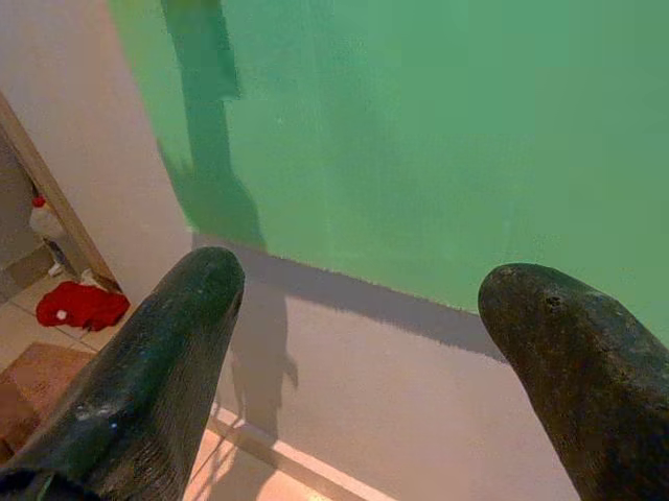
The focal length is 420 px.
[request] By how much does the camera's distance to point <346, 223> exceed its distance to point <531, 248>, in centimetres? Just the number.
[reply] 6.3
[request] By how much does the camera's distance to point <199, 179> exceed its distance to point <487, 119>, in centimetres? Just the number.
[reply] 15.2
[request] How far into the scene is point <74, 326>, counting from the camera, in centimetres? Just the number.
[reply] 104.4
